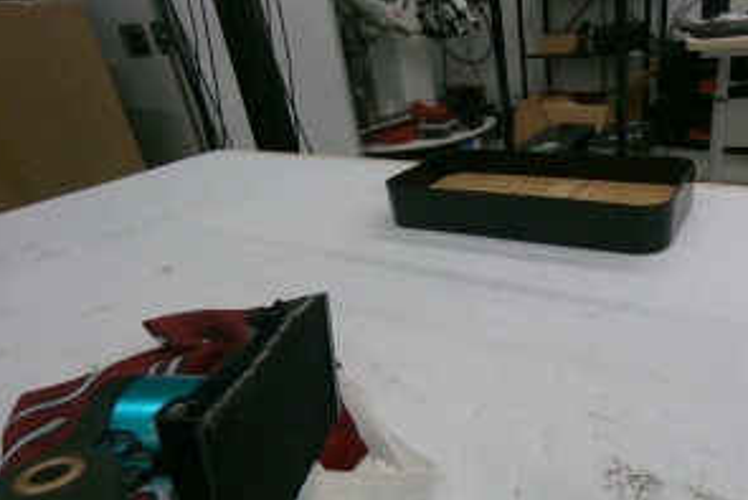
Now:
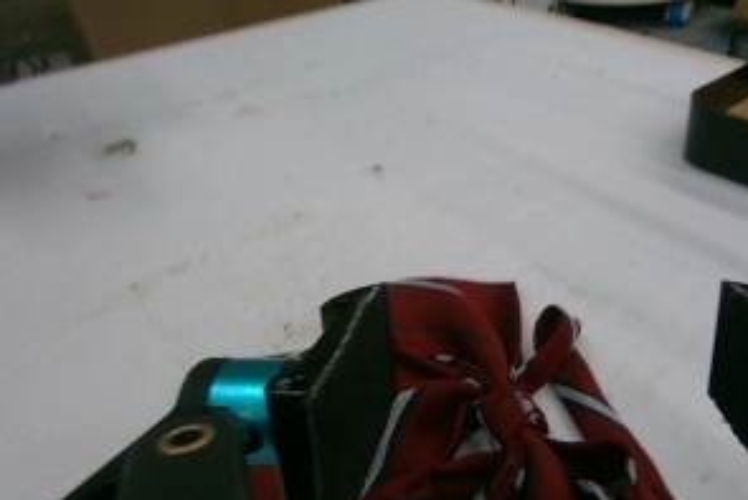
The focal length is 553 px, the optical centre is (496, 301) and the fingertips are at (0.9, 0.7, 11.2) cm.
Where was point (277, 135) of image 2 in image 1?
[80, 264]
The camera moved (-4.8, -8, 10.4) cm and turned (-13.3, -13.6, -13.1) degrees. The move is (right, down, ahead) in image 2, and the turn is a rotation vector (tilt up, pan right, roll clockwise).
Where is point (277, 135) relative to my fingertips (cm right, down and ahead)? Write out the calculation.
Same point in image 1: (80, 264)
Lens distortion: small
With the camera's turn undone = (80, 264) rotated by (13.3, 13.6, 13.1) degrees = (270, 71)
Parallax in y = 71 − 135 = -64 px
Pixels from centre = 71 − 301 = -230 px
Depth = (focal length × move down − pixels from centre × move ahead) ÷ parallax = (553 × (-8) − (-230) × 10.4) ÷ (-64) = (-4424 − (-2392)) ÷ (-64) = -2032 ÷ (-64) = 31.8 cm
Right of the camera = (x − centre x) × depth ÷ focal length = (277 − 496) × 31.8 ÷ 553 = -12.6 cm
Down from the camera = (y − centre y) × depth ÷ focal length = (135 − 301) × 31.8 ÷ 553 = -9.5 cm
Offset = (right, down, depth) − fingertips = (-12.6, -9.5, 31.8) − (0.9, 0.7, 11.2) = (-13.5, -10.2, 20.6) cm
Is that point where the fingertips would close? no
